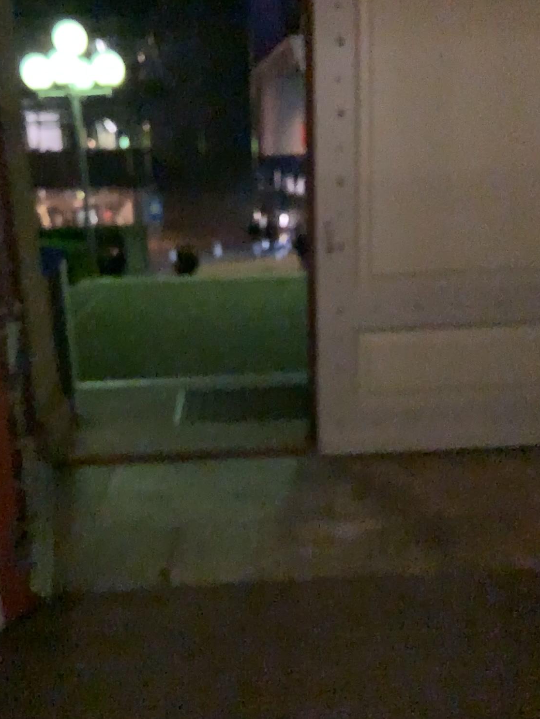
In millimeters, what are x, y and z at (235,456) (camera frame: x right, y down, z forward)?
(-181, 506, 4101)

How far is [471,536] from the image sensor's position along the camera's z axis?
3171 mm

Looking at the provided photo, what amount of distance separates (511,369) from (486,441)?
395 millimetres

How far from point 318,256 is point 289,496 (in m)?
1.16

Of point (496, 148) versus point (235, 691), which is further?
point (496, 148)

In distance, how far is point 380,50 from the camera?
362cm

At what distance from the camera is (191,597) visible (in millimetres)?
2783

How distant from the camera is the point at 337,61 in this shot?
11.8 feet

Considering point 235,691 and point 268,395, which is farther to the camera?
point 268,395

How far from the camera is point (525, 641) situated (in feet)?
8.17

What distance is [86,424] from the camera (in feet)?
15.1

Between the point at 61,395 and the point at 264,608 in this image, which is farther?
the point at 61,395

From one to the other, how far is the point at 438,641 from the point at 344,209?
2053 mm

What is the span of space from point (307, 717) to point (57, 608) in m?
1.01

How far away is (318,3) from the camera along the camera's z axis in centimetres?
354

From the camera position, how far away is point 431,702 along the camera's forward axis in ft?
7.33

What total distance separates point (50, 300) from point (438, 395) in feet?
6.97

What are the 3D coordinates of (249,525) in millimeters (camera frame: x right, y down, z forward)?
(-85, 705, 3335)

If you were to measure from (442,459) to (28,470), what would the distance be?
204 cm

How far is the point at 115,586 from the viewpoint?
2857 mm

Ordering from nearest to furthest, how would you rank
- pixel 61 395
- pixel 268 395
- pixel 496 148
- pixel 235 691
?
pixel 235 691
pixel 496 148
pixel 61 395
pixel 268 395

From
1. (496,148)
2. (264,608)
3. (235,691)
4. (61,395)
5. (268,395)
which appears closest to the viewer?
(235,691)

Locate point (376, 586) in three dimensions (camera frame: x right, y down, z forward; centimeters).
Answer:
(38, 81, 282)
